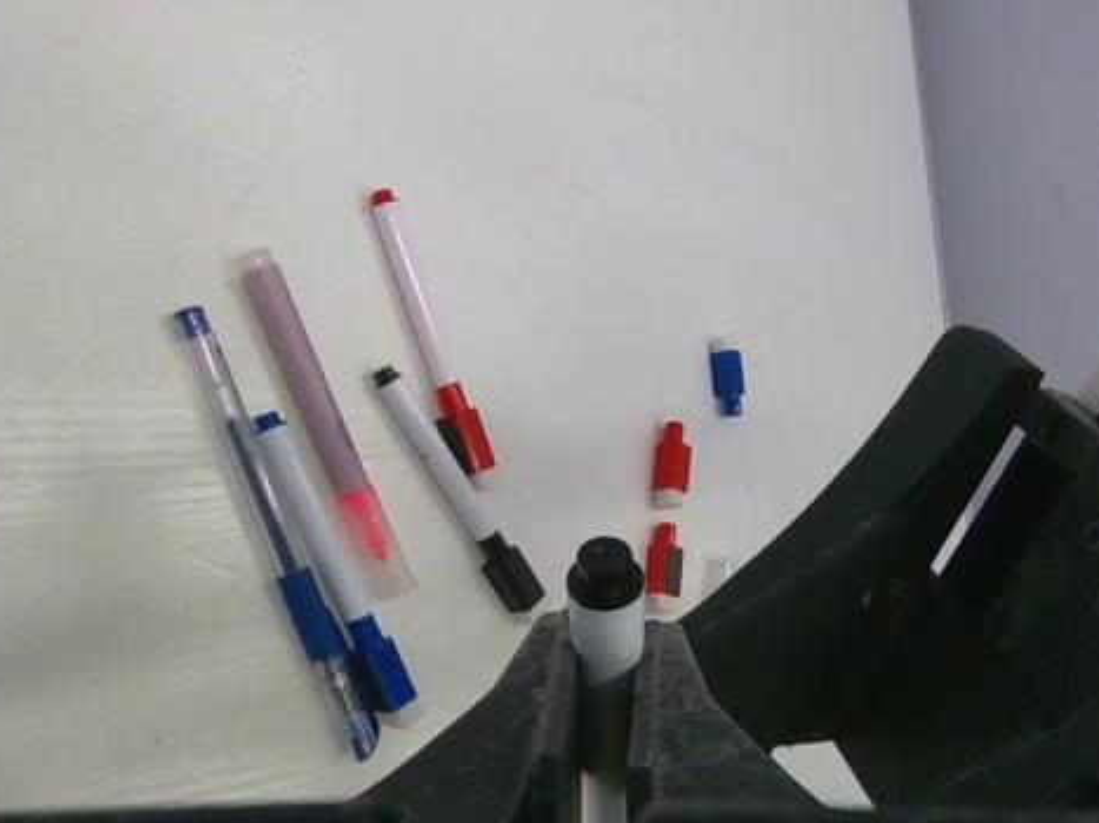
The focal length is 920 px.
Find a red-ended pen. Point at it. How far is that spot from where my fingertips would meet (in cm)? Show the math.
Where the fingertips would meet: pixel (615, 635), depth ≈ 14.9 cm
Red-ended pen: pixel (460, 422), depth ≈ 33.4 cm
Ahead = object depth - fingertip depth = 33.4 - 14.9 = 18.5 cm
Right of the fingertips ≈ -6.3 cm
Down from the fingertips ≈ -5.7 cm
Total distance = sqrt(ahead^2 + right^2 + down^2) = sqrt(18.5^2 + (-6.3)^2 + (-5.7)^2) = 20.4 cm
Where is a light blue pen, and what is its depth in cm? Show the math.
Pixel: (318, 629)
Opposite edges: (182, 309), (371, 755)
Size in pixels = sqrt((371 - 182)^2 + (755 - 309)^2) = 484 px
Real size ≈ 14.9 cm
Depth = focal length * real size / size in pixels = 920 * 14.9 / 484 = 28.3 cm
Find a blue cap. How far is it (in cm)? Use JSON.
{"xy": [191, 320], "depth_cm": 26.7}
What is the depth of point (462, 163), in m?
0.354
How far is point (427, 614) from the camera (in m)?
0.328
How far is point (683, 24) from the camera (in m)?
0.471
